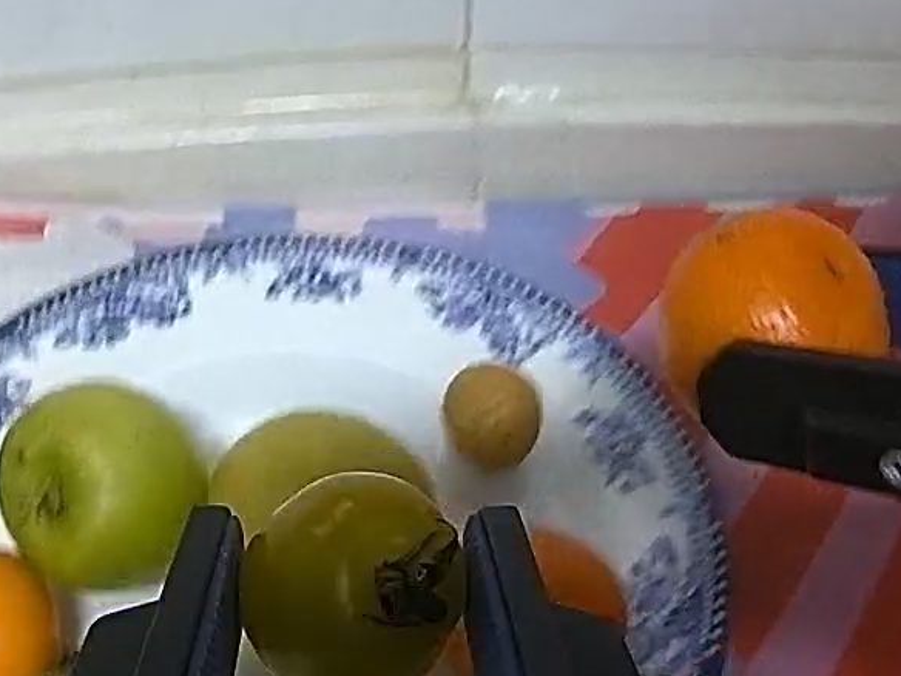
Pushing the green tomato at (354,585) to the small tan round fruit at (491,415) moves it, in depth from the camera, farther
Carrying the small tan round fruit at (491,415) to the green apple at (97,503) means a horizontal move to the left in the frame.
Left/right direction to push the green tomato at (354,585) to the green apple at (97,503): left.
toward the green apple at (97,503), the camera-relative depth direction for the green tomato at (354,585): farther
